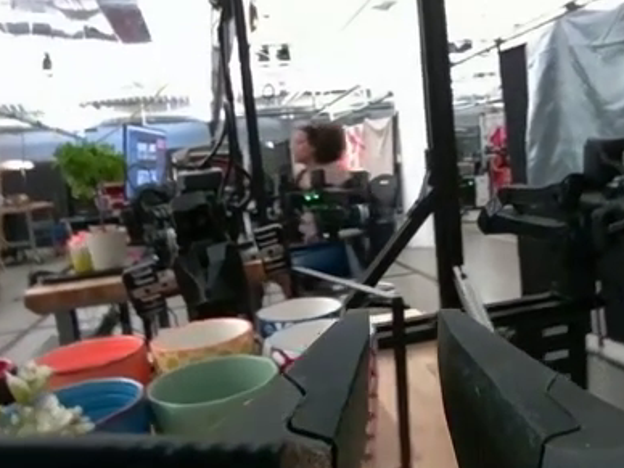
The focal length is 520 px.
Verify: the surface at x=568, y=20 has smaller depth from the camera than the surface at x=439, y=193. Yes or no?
No
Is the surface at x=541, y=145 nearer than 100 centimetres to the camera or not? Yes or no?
No
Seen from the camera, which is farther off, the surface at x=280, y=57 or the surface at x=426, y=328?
The surface at x=280, y=57
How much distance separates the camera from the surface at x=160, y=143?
About 370 centimetres
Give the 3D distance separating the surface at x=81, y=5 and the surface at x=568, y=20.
About 428 centimetres
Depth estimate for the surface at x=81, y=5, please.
About 497 centimetres
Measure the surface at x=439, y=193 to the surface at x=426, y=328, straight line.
About 21 centimetres
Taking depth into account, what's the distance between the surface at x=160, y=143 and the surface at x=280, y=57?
About 183 centimetres
